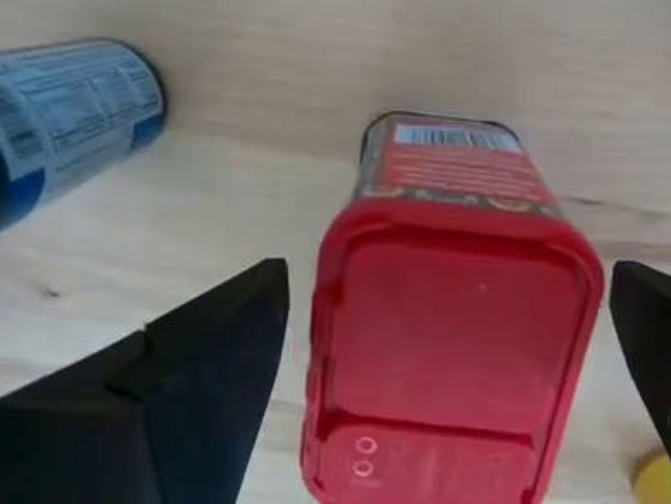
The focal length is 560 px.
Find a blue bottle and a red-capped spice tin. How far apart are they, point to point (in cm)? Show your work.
Blue bottle: pixel (0, 116), depth ≈ 10.1 cm
Red-capped spice tin: pixel (449, 323), depth ≈ 9.1 cm
Gap in the image plane ≈ 8.8 cm
Depth gap = 10.1 − 9.1 = 1.0 cm
Distance = √(gap in the image plane² + depth gap²) = √(8.8² + 1.0²) = 8.9 cm
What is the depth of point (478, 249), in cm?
8.8
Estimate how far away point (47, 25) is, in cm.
15.8
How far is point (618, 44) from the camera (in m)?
0.154
